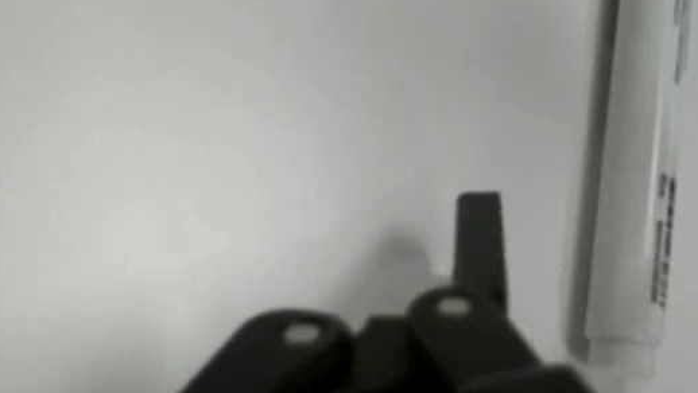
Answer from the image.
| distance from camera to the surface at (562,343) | 19.0 centimetres |
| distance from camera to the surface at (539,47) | 19.9 centimetres |
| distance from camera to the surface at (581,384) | 10.0 centimetres |
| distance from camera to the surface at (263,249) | 17.1 centimetres |
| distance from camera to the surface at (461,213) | 15.3 centimetres |
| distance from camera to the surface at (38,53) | 16.2 centimetres |
